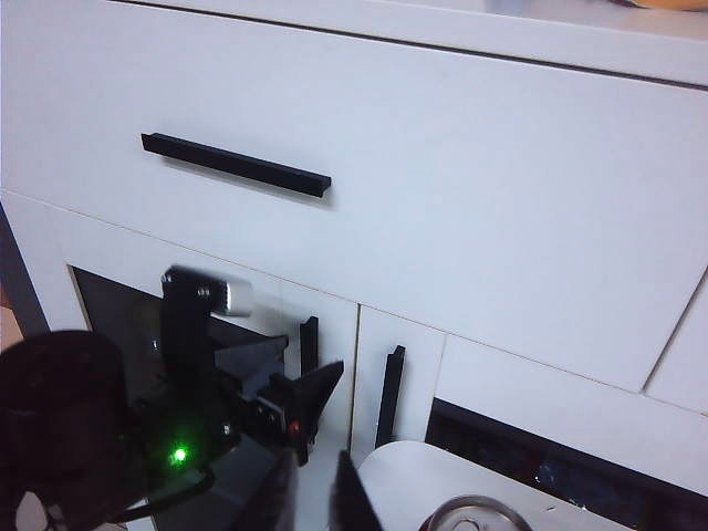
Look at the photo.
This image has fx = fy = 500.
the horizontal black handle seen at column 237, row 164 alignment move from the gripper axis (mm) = 83 to the left, 43 down
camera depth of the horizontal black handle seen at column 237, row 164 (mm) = 351
